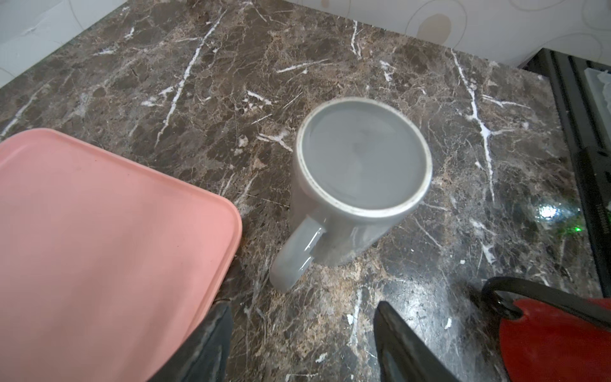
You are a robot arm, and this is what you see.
Looking from the camera, where would a wedge on the black handle located at (516,284) stop it from drifting sideways into the mug located at (361,158), left or right?
A. left
B. right
-> A
In a coordinate system for this image where y increases upward, would the black handle located at (516,284) get a lower y value than the mug located at (361,158)?
A. yes
B. no
-> A
If the black handle located at (516,284) were stacked directly on top of the mug located at (361,158), which way would the black handle located at (516,284) have to shift sideways in the image: left or right?
A. right
B. left
-> B
